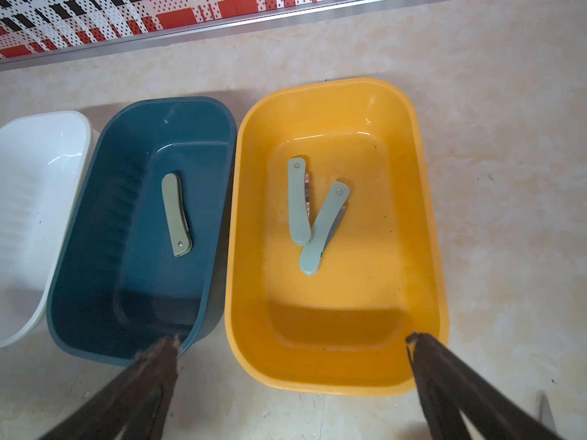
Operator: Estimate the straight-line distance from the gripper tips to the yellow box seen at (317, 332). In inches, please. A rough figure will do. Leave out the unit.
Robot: 6
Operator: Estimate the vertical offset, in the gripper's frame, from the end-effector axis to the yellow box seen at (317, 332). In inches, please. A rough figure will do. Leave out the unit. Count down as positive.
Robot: 4
